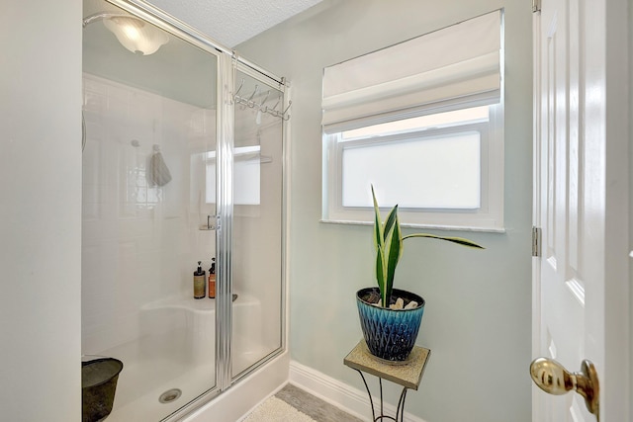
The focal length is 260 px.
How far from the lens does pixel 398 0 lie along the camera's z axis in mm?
1325

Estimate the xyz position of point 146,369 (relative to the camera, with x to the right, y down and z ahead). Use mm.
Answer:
(-939, 876, 1431)

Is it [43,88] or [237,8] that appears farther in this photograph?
[237,8]

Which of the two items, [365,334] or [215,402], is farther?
[215,402]

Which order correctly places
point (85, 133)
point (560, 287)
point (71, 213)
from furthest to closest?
point (85, 133) → point (71, 213) → point (560, 287)

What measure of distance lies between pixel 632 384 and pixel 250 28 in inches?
91.0

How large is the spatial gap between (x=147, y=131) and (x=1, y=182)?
1.03 meters

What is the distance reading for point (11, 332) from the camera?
0.67 m

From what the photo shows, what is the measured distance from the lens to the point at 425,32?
4.10 ft

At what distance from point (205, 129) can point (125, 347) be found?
1.30 meters

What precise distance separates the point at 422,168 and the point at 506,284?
62 cm

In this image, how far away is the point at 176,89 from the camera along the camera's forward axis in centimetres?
159

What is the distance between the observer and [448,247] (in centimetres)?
120

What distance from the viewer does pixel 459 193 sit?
3.99 ft

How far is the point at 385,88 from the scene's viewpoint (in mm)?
1306

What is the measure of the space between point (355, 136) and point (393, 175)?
12.8 inches

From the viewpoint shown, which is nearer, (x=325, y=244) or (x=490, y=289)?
(x=490, y=289)

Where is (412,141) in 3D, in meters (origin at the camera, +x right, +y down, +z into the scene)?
(0.50, -0.36, 1.33)

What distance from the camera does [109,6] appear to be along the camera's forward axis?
1044mm

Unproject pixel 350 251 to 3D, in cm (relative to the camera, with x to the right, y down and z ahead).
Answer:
(20, 23, 148)

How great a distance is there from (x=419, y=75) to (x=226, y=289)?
148 cm

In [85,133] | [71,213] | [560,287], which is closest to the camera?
[560,287]

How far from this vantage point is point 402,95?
1.26 meters
